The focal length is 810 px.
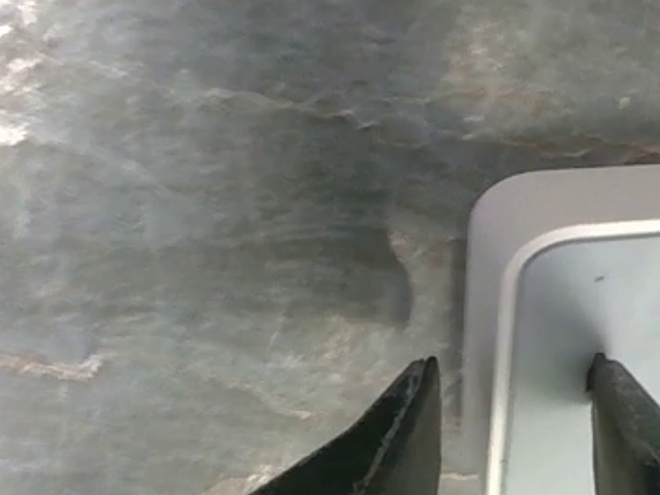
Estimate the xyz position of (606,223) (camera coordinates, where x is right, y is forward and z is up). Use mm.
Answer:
(46, 129, 4)

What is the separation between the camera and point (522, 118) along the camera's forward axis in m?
0.140

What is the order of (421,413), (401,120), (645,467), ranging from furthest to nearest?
(401,120), (421,413), (645,467)

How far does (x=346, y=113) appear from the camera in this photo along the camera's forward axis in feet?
0.451

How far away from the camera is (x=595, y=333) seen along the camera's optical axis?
0.139 m

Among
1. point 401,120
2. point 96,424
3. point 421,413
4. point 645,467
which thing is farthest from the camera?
point 96,424

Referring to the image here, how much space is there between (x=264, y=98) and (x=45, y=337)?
5.7cm

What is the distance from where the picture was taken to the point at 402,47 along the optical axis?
0.133 m

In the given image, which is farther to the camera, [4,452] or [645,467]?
[4,452]

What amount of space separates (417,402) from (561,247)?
0.116 feet

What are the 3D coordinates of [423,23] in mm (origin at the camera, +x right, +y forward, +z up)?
(15, 131, 36)

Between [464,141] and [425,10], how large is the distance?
24 mm

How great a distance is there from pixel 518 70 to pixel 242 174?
0.049 metres

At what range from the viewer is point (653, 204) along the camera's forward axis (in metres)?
0.133

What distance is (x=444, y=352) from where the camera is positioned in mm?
164

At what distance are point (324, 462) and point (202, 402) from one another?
0.069m

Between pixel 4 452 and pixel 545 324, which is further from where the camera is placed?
pixel 4 452

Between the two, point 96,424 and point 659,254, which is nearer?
point 659,254

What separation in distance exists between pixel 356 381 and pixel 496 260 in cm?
4.5

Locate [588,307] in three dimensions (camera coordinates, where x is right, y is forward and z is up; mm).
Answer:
(45, 136, -10)

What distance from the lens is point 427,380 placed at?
0.428 ft

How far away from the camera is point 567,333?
0.138 metres

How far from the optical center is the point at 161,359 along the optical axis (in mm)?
158
